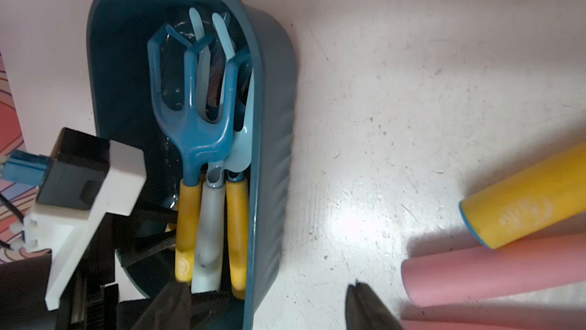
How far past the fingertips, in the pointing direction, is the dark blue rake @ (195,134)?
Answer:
In the pointing direction, the distance still to close between the jaws and the dark blue rake @ (195,134) is 12.9 centimeters.
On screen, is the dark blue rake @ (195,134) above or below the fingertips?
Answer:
In the image, the dark blue rake @ (195,134) is above the fingertips.
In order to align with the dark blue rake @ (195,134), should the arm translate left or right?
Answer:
With respect to the fingers, the dark blue rake @ (195,134) is located on the left.
